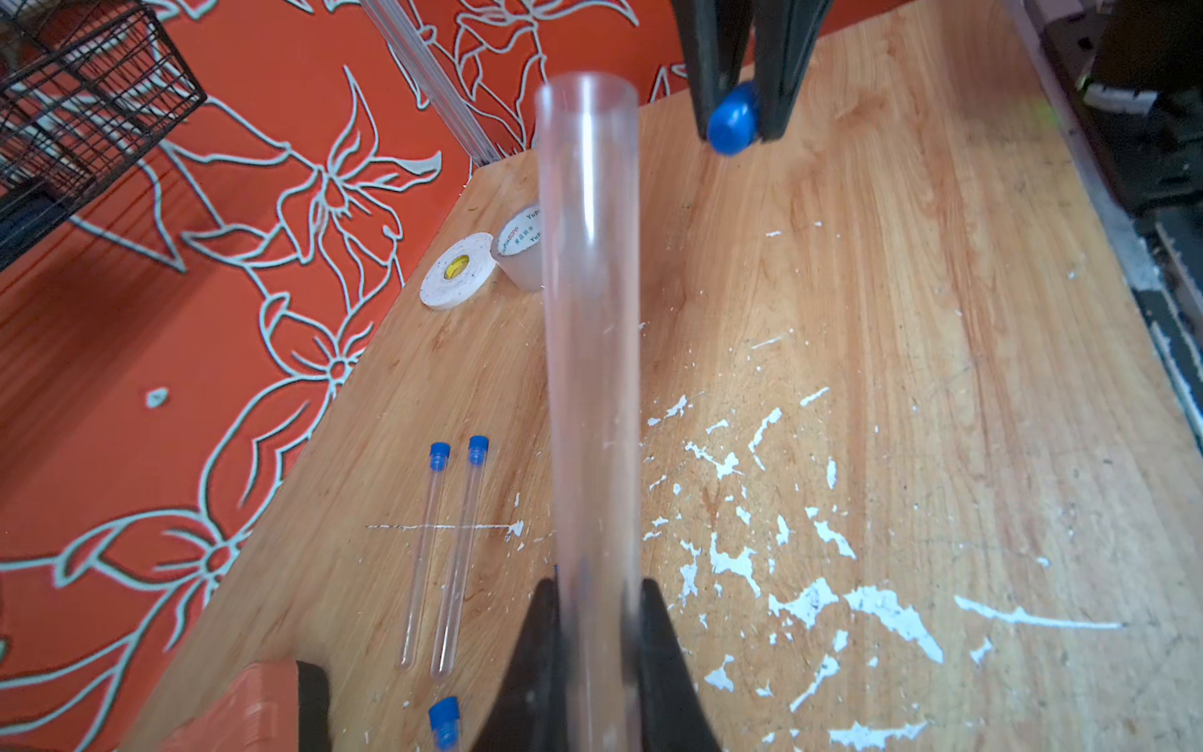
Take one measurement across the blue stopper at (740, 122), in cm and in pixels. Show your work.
True size ≈ 1.4 cm
Edges: (720, 103), (756, 138)
Apparent size = √((756 − 720)² + (138 − 103)²) = 50 px
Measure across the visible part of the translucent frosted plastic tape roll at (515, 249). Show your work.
True size ≈ 7.9 cm
Edges: (515, 215), (517, 285)
Apparent size = √((517 − 515)² + (285 − 215)²) = 70 px
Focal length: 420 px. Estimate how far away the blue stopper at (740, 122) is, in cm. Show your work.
Depth = focal length × true size ÷ apparent size = 420 × 1.4 ÷ 50 = 11.8 cm
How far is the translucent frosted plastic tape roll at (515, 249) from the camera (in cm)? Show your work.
Depth = focal length × true size ÷ apparent size = 420 × 7.9 ÷ 70 = 47.4 cm
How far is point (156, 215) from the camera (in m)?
0.435
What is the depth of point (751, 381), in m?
0.284
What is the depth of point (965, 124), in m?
0.320
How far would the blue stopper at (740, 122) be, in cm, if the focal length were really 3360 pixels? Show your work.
Depth = focal length × true size ÷ apparent size = 3360 × 1.4 ÷ 50 = 94.1 cm
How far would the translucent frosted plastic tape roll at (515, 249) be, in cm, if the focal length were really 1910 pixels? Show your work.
Depth = focal length × true size ÷ apparent size = 1910 × 7.9 ÷ 70 = 215.6 cm
